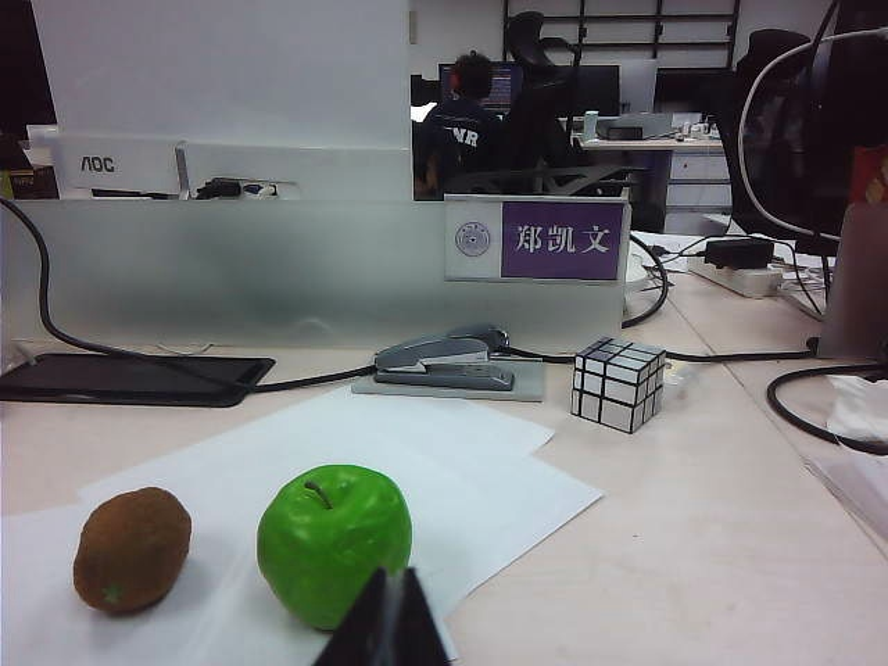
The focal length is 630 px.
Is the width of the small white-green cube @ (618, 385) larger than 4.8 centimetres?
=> yes
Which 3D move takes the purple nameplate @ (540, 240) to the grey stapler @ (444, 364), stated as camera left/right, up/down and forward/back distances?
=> 9.7 centimetres to the left, 12.4 centimetres down, 3.8 centimetres back
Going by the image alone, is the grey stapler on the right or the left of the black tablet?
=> right
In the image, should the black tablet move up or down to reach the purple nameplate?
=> up
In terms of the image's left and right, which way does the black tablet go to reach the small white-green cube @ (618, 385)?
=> right
